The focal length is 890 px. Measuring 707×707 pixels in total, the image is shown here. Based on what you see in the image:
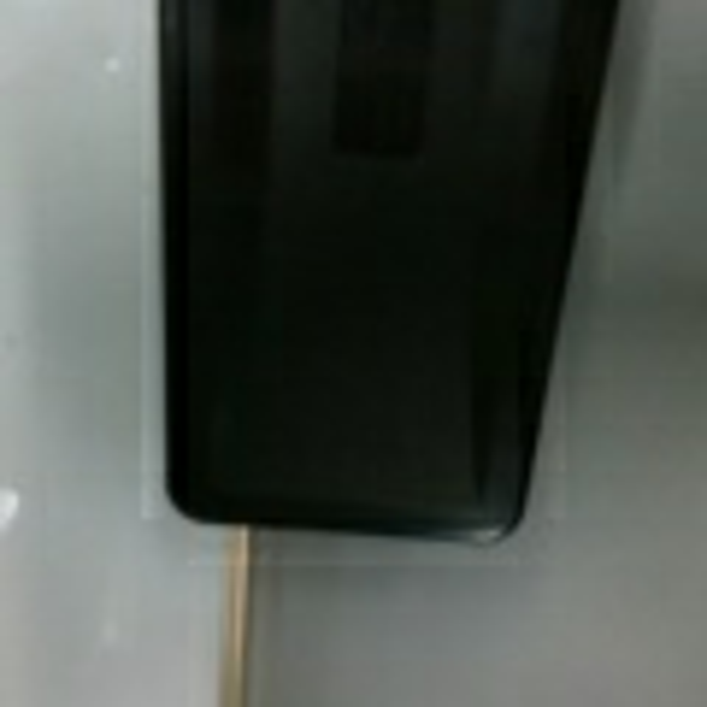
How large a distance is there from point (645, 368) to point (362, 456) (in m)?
0.06

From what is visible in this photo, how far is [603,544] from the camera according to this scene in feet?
0.56

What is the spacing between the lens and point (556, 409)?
0.16 metres

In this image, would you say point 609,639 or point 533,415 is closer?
point 533,415

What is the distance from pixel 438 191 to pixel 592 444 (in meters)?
0.07

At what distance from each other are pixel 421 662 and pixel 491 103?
4.92 inches

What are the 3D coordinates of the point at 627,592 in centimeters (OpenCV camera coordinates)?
(4.8, 4.1, 17.6)

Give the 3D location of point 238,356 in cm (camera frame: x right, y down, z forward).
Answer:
(-1.8, -0.3, 11.0)

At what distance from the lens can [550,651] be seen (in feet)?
0.60

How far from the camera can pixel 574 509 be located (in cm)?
16.8

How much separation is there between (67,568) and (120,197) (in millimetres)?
70

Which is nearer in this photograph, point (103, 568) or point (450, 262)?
point (450, 262)

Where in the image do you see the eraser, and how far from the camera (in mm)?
(368, 268), 105 mm

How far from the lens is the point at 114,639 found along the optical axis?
6.64 inches

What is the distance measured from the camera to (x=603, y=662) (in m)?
0.18

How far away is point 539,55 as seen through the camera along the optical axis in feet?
0.32

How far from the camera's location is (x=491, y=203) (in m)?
0.10
